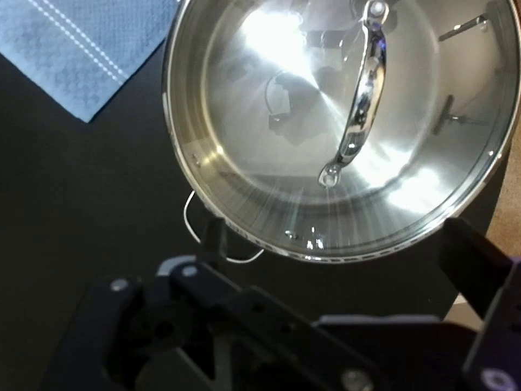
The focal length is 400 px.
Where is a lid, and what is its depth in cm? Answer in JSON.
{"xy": [341, 101], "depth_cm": 39.0}
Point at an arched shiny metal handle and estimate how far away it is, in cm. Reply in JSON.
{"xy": [373, 67], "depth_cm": 22.6}
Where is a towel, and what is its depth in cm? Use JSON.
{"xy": [78, 44], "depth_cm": 36.5}
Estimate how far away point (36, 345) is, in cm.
46.6
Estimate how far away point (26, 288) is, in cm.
44.3
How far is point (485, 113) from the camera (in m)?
0.309
